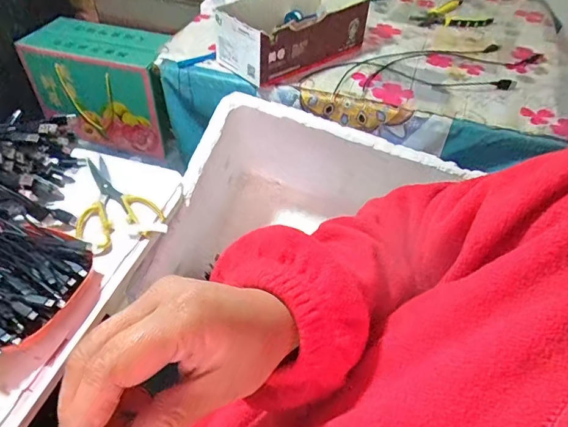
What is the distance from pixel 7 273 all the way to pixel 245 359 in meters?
0.319

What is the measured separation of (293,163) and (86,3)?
679 millimetres

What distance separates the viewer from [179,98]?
79.4 cm

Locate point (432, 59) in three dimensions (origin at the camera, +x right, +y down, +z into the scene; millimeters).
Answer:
(279, -288, 825)

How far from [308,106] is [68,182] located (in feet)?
1.271

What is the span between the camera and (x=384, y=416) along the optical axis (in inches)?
9.24

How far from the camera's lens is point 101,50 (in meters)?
0.970

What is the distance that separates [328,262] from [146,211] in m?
0.339

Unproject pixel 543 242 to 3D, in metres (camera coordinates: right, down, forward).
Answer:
(0.138, 0.015, 0.234)

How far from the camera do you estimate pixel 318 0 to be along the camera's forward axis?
0.839 meters

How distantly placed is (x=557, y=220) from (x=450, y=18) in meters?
0.862

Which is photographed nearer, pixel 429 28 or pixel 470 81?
pixel 470 81

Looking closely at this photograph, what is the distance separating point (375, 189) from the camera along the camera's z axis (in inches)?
29.37

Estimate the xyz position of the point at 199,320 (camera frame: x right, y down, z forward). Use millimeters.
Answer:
(-38, 48, 198)

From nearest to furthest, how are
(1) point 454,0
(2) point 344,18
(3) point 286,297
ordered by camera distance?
1. (3) point 286,297
2. (2) point 344,18
3. (1) point 454,0

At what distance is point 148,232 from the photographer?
0.520m

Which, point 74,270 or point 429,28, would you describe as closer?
point 74,270

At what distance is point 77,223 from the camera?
1.723ft

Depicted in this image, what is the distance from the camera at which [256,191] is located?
2.700 ft

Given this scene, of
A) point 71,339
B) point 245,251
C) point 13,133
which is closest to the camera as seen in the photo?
point 245,251

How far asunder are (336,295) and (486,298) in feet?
0.278

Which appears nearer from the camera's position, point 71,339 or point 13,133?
point 71,339

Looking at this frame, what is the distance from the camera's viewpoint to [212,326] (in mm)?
203
